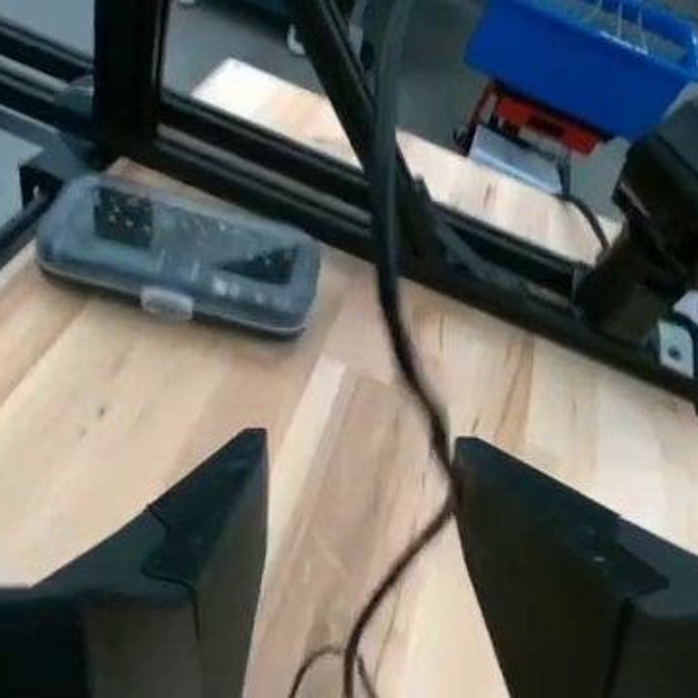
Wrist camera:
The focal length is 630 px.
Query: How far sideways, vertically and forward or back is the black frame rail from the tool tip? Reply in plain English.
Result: 119mm to the left, 51mm up and 350mm forward in the gripper frame.
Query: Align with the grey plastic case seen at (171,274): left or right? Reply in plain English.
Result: For the grey plastic case, it's left.
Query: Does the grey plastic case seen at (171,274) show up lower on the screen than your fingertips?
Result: No.
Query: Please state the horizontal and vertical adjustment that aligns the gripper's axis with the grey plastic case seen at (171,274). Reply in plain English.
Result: To line the gripper up with the grey plastic case seen at (171,274) in its own frame, it should move 84mm to the left and 25mm down.
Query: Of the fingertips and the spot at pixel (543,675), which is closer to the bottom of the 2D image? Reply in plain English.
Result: The spot at pixel (543,675) is nearer the bottom of the 2D image than the fingertips.
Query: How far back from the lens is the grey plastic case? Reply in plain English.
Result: Its depth is about 343mm.
